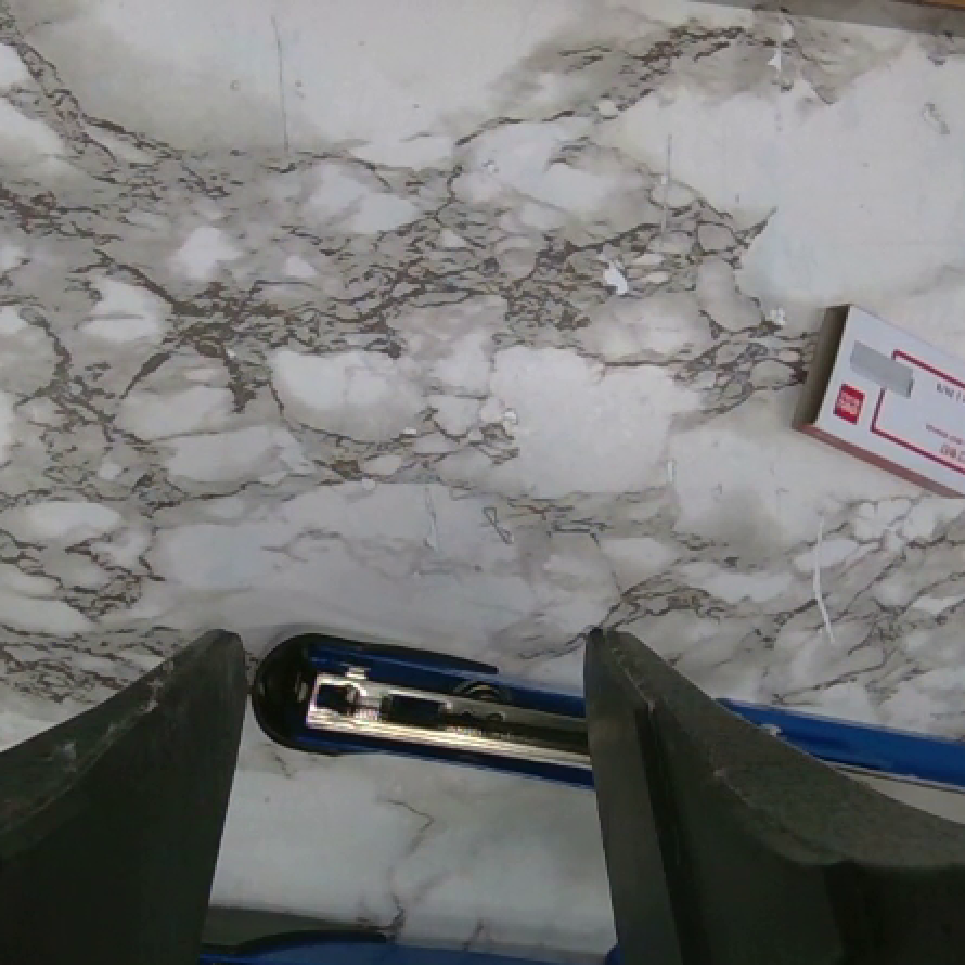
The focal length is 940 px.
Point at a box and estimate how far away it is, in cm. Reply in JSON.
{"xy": [898, 402], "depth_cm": 28.7}
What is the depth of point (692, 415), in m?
0.28
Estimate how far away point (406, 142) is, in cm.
24.2
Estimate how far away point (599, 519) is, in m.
0.27
